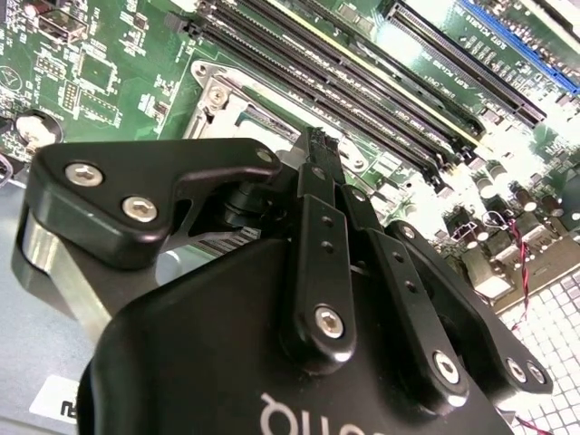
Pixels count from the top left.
The distance from the camera to pixel (x=236, y=48) is 0.165 m.
Pixel (x=388, y=394) appears at a camera distance of 0.070 m.
Measured point to point, pixel (x=440, y=199) and pixel (x=359, y=27) are 0.109 m apart.
The depth at pixel (x=96, y=43) is 0.172 m.
Between pixel (x=179, y=166) and pixel (x=91, y=271), the more distant from the lens is pixel (x=179, y=166).
The estimated depth of pixel (x=440, y=199) from the camera is 0.212 m.
The straight-line distance between pixel (x=236, y=48) and pixel (x=91, y=271) is 0.130 m.
Measured in 3D, the distance from pixel (x=96, y=43) to pixel (x=179, y=166) is 0.125 m.
